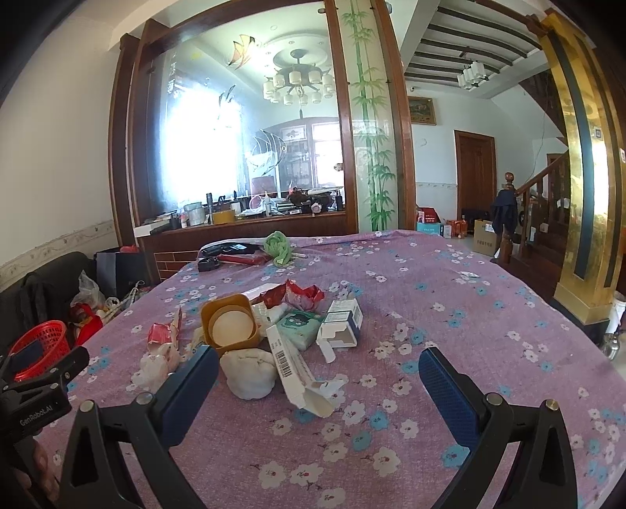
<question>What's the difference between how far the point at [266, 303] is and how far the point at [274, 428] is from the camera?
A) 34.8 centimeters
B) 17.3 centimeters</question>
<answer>B)</answer>
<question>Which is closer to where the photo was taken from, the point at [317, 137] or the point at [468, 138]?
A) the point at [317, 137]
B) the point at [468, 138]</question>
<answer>A)</answer>
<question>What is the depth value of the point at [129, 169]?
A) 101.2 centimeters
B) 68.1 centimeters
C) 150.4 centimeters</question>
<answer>A)</answer>
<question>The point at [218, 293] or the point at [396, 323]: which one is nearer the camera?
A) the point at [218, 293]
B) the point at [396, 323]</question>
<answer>B)</answer>
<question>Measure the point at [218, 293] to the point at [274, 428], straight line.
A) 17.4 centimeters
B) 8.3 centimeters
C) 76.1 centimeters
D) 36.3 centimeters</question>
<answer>D)</answer>
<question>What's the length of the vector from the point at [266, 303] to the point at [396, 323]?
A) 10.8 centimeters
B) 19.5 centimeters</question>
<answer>B)</answer>
